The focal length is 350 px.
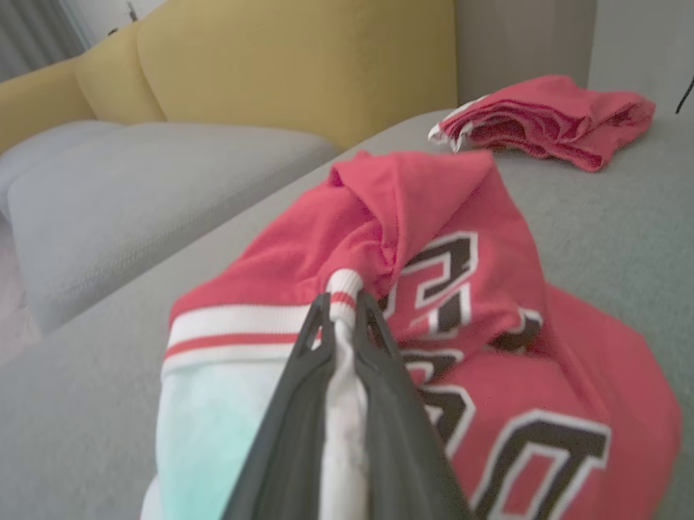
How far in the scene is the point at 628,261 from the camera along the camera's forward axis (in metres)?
0.213

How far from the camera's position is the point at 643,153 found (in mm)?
313

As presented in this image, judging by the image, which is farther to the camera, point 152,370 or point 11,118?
point 11,118

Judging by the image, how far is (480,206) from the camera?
0.435ft

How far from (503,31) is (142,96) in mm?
1368

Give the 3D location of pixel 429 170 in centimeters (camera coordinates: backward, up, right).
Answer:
(-12.5, 3.1, 2.9)

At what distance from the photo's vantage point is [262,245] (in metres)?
0.125

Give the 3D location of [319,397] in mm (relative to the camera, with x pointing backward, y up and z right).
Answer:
(-73, -29, -6)

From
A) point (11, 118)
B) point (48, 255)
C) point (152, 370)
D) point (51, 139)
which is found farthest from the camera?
point (11, 118)

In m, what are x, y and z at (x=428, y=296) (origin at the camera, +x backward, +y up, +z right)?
(-0.110, -0.011, 0.025)

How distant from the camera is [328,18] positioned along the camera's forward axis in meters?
0.612

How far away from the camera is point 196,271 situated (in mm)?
304

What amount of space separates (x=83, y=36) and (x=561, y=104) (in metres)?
3.474

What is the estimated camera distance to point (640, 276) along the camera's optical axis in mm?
203

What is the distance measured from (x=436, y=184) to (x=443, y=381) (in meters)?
0.065

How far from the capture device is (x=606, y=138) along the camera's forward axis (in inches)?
12.12

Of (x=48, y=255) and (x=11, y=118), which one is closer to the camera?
(x=48, y=255)

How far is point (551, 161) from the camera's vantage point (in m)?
0.325

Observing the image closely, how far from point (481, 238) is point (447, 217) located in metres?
0.013

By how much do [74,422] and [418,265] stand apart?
0.716ft

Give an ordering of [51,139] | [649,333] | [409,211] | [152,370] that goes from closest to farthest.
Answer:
[409,211] < [649,333] < [152,370] < [51,139]

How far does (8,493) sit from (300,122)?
0.771m
